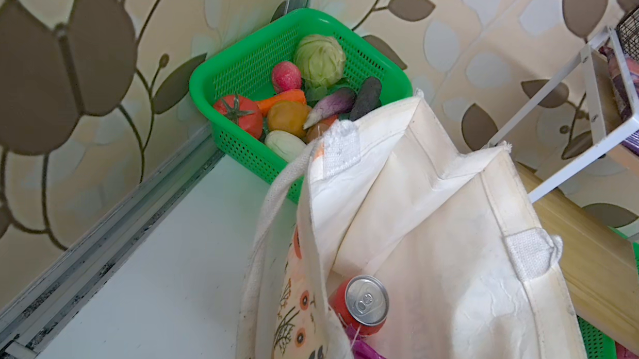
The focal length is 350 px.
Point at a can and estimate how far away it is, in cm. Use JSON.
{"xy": [360, 301], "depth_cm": 37.6}
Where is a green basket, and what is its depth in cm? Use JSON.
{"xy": [236, 71], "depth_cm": 53.5}
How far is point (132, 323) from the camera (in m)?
0.381
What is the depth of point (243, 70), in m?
0.553
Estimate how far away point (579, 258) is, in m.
0.491
